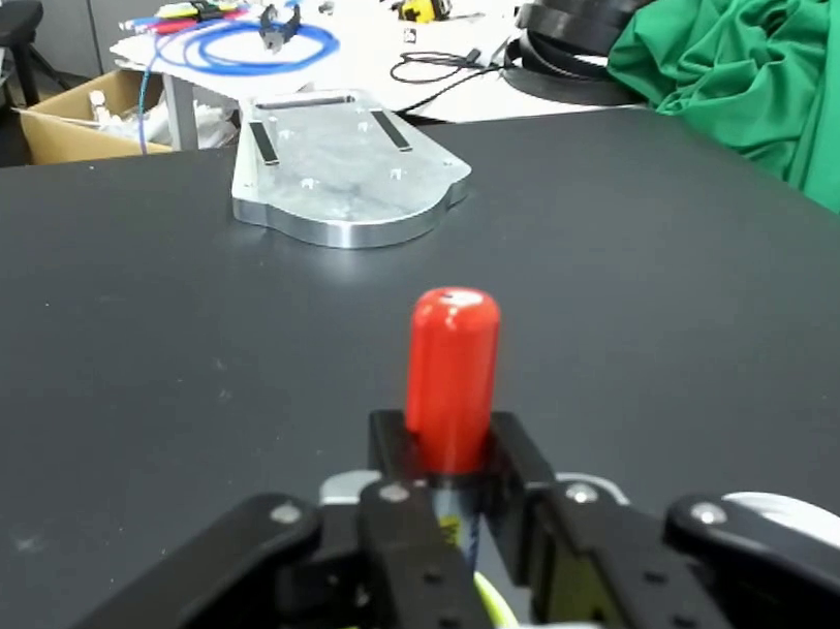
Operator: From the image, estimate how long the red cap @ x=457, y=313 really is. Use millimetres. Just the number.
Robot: 40
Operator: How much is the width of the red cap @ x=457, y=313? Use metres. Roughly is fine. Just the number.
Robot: 0.02
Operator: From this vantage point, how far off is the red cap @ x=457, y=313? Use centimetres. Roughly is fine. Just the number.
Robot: 16
